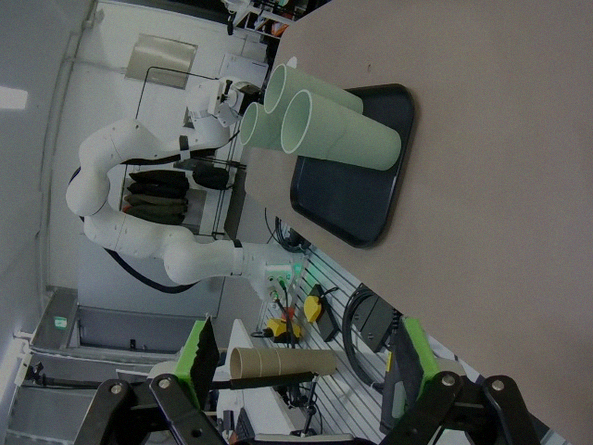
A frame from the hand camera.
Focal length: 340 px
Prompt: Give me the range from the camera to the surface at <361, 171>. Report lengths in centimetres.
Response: 54.7

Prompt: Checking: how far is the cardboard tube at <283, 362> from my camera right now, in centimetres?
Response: 71.1

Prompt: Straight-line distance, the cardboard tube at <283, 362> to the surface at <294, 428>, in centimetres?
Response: 28.0

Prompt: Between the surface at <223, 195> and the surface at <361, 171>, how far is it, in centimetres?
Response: 408.1

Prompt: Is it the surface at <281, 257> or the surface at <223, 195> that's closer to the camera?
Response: surface at <281, 257>

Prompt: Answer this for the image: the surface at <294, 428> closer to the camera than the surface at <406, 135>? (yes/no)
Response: No

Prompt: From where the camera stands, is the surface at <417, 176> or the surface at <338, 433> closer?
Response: surface at <417, 176>

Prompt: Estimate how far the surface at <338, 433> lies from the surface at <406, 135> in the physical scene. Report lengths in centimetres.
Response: 68.9

